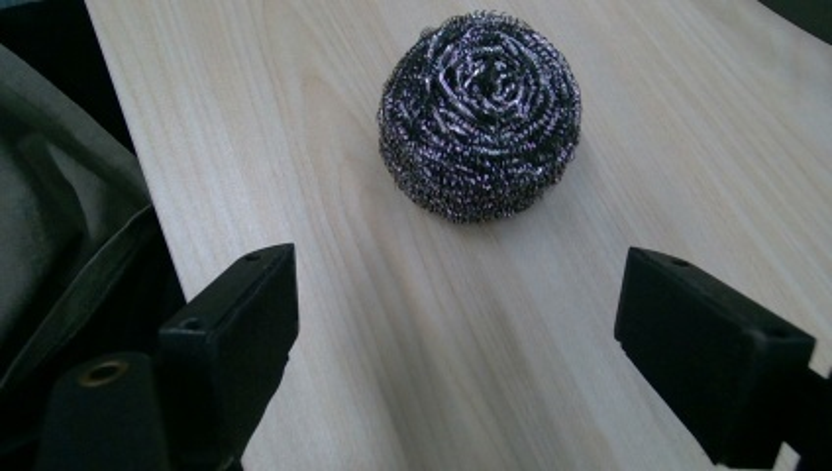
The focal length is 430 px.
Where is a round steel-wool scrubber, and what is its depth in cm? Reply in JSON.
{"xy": [481, 112], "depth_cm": 11.8}
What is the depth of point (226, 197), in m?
0.151
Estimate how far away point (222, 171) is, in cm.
15.3
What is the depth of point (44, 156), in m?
0.242
